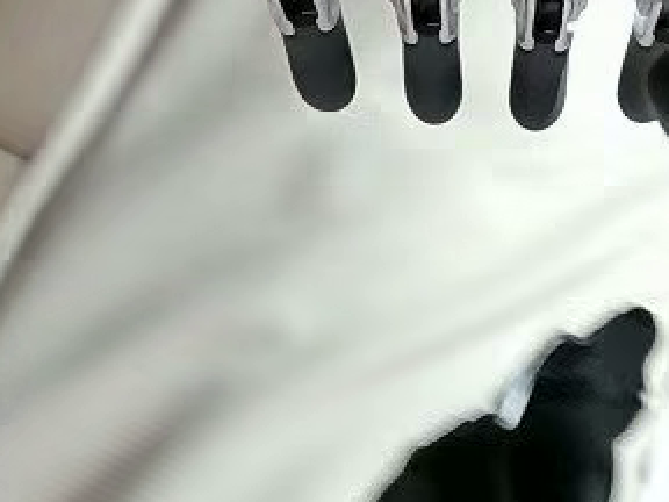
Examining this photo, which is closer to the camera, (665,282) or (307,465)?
(307,465)

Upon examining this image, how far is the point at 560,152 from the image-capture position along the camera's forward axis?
0.439 metres

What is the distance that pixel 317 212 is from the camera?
1.241ft

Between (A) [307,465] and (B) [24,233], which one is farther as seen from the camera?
(B) [24,233]

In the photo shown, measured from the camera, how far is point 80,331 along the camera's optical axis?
38.1cm

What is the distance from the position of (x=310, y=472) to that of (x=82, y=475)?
0.335 feet

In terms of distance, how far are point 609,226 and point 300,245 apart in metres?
0.235

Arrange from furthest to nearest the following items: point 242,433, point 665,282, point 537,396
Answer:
point 665,282 → point 537,396 → point 242,433

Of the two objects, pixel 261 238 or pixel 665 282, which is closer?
pixel 261 238

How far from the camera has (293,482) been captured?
35.4 cm

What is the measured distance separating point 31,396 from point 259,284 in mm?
116

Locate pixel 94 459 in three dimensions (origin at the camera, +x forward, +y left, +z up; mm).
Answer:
(363, 107, -96)

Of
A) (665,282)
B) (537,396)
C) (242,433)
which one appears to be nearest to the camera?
(242,433)

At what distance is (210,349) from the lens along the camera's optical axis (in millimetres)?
366

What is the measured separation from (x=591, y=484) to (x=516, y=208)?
16.1 centimetres

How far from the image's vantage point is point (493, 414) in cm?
41.7

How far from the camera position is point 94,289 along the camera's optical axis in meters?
0.387

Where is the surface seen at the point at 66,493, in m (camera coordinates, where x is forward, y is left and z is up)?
(0.361, 0.118, -0.111)

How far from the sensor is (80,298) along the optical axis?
0.387m

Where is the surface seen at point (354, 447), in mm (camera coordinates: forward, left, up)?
(364, -11, -98)

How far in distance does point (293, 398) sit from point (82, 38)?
0.237m

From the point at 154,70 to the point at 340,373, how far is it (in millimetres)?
201

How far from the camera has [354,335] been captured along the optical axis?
0.369 meters
